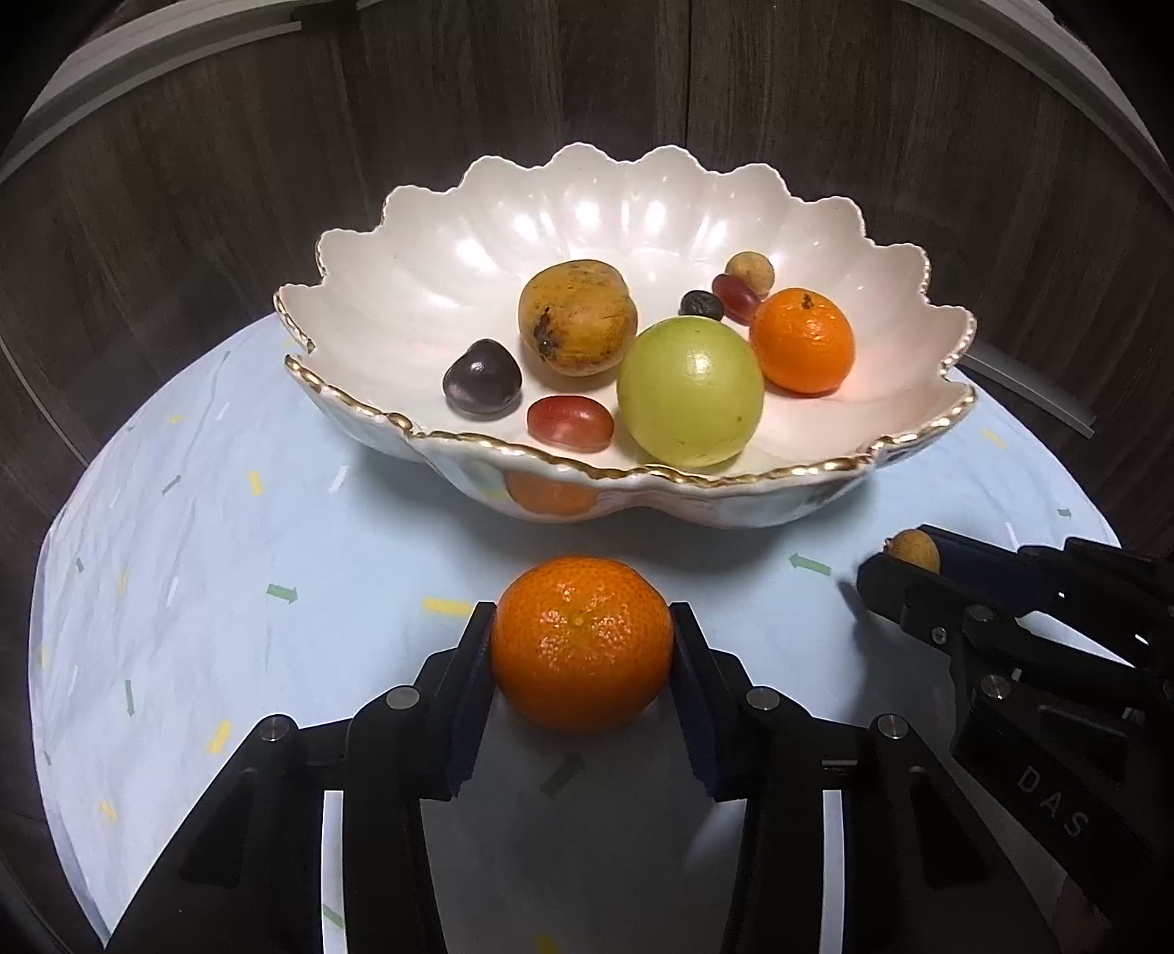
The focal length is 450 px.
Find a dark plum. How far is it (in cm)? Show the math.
Position in the image: (481, 378)
Opposite edges: (458, 413), (513, 358)
Size in the image = √((513 − 458)² + (413 − 358)²) = 78 px
Actual size ≈ 2.9 cm
Depth = focal length × actual size / size in the image = 450 × 2.9 / 78 = 16.7 cm
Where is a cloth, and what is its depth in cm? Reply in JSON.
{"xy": [219, 573], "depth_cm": 13.8}
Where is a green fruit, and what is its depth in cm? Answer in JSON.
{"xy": [688, 390], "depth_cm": 12.3}
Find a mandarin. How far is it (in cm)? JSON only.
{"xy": [582, 646], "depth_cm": 9.2}
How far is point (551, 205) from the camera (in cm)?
24.0
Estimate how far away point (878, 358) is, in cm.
15.6
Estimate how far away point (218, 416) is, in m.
0.192
